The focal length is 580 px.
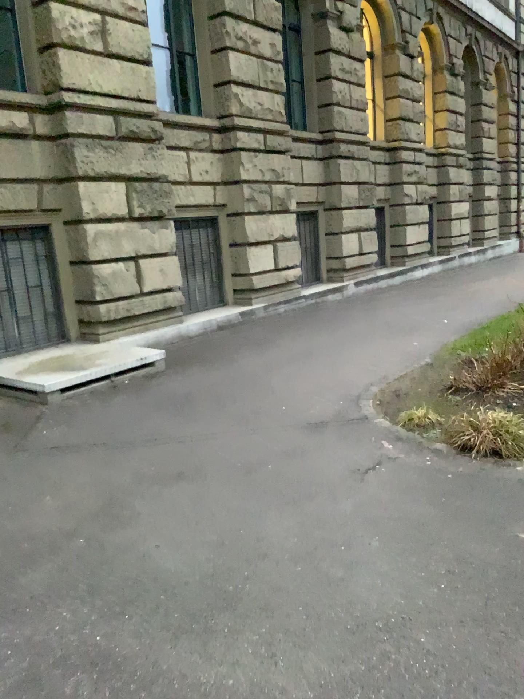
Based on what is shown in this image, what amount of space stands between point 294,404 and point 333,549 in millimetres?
2162

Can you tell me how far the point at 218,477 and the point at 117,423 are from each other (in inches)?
53.6

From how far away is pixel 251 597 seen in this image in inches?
96.5

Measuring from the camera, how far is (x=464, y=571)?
8.30ft

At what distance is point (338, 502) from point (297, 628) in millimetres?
1041

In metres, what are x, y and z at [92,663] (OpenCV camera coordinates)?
(-0.62, 1.18, 2.13)

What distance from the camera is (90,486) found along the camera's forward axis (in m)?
3.65

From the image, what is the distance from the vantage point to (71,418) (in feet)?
15.7

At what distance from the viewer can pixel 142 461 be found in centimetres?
398

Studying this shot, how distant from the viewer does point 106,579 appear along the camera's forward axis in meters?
2.65

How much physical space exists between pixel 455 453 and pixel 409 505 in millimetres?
835

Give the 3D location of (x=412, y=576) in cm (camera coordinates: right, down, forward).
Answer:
(66, 102, 252)

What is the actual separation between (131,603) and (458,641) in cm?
132

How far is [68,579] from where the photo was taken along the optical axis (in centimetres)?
267

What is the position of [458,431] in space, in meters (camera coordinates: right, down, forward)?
(1.36, 0.61, 3.99)

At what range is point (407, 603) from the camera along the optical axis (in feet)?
7.69

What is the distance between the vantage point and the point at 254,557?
2746mm
